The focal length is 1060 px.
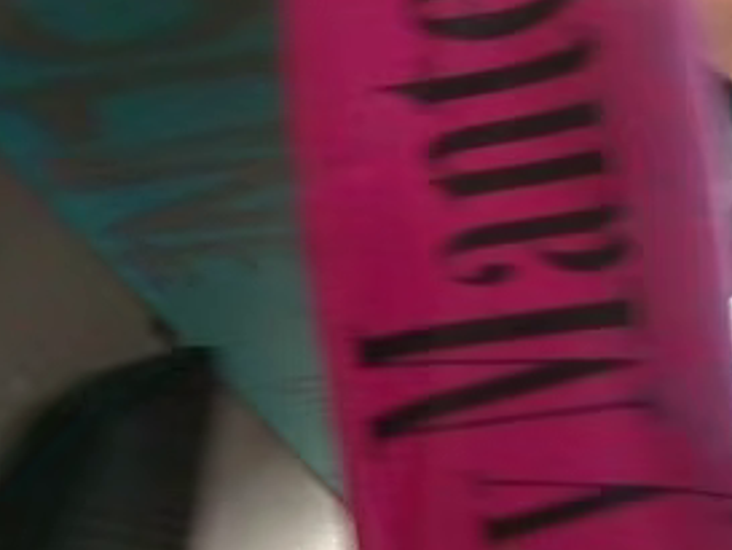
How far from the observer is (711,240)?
2.67 inches

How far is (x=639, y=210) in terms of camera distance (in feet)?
0.220

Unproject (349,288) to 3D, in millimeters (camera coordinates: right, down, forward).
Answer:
(-1, 1, 70)

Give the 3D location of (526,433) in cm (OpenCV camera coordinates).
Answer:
(1.1, 1.0, 6.9)

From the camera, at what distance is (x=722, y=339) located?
0.069m

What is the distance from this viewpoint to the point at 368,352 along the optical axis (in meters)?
0.070

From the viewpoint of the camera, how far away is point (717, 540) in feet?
0.227

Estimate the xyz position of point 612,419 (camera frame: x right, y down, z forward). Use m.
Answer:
(0.016, 0.010, 0.069)

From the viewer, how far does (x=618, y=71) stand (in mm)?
66

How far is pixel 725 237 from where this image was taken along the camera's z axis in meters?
0.069

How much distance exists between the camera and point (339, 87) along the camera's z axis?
6.8 cm

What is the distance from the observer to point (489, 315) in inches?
2.70

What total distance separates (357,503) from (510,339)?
15 mm

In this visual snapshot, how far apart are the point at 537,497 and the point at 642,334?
13mm

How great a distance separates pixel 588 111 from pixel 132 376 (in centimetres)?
4.6

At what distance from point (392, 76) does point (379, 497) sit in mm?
28
